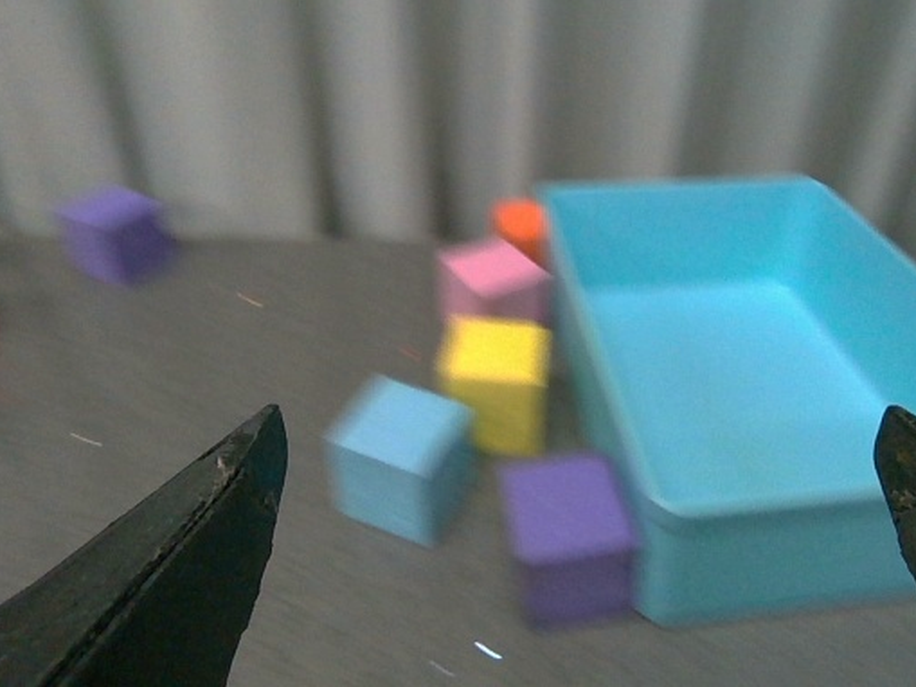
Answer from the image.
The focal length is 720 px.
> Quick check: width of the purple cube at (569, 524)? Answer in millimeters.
About 59 mm across.
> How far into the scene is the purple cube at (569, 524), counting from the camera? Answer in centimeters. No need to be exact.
35 cm, roughly.
